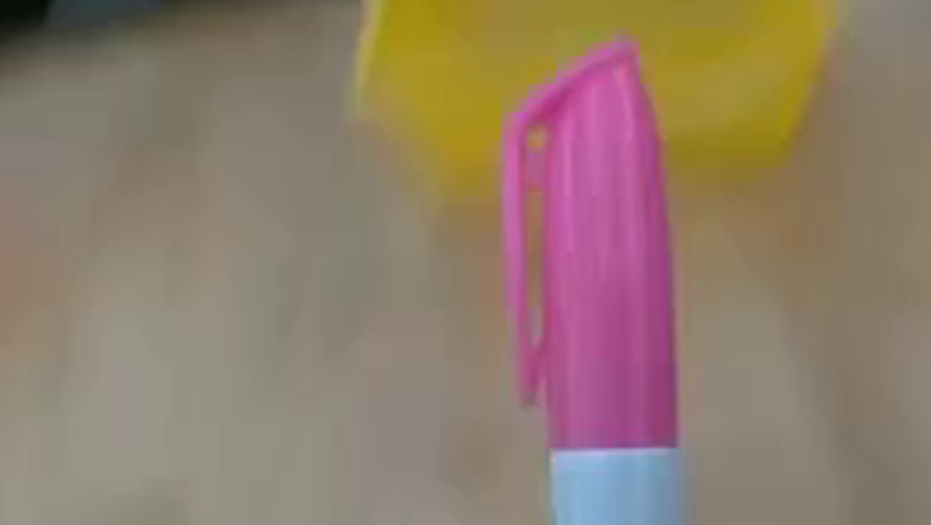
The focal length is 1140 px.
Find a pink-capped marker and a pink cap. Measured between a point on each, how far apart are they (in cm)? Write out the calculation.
Pink-capped marker: pixel (596, 372), depth: about 10.3 cm
Pink cap: pixel (582, 131), depth: about 10.5 cm
Difference across the image: about 2.2 cm
Depth difference = 10.5 - 10.3 = 0.2 cm
Total distance = sqrt(difference across the image^2 + depth difference^2) = sqrt(2.2^2 + 0.2^2) = 2.2 cm
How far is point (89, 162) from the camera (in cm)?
46.2
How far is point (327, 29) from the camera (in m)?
0.493
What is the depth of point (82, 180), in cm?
45.6
